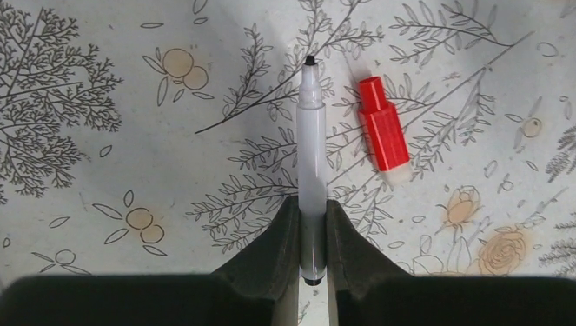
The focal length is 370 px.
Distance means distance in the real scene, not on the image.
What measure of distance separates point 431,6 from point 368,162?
0.210 feet

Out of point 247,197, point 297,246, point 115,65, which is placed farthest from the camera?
point 247,197

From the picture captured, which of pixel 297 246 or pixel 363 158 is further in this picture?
pixel 363 158

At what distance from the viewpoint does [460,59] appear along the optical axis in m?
0.14

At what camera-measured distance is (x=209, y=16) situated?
127 mm

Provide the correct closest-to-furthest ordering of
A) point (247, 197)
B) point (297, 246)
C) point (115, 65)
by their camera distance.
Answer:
point (297, 246)
point (115, 65)
point (247, 197)

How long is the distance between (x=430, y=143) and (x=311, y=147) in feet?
0.22

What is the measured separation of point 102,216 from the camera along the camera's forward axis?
0.479ft

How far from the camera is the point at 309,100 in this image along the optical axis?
107mm

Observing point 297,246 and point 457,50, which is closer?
point 297,246

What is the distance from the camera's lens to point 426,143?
0.501ft

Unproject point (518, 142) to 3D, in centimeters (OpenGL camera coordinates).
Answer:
(10.3, 0.9, -15.8)

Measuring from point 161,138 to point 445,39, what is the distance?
113 mm

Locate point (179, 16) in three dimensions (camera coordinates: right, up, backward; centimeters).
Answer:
(-3.6, 4.9, -12.6)

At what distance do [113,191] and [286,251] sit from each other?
0.271 feet

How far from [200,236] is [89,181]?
0.147ft

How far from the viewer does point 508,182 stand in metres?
0.16

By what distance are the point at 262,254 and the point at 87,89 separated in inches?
3.42

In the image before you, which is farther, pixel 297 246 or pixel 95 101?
pixel 95 101

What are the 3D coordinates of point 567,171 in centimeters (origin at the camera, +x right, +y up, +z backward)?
(13.4, -0.4, -16.7)

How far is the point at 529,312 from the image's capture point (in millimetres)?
30

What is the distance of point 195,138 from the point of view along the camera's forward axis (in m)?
0.14

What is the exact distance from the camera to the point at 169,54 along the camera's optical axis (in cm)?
13.0
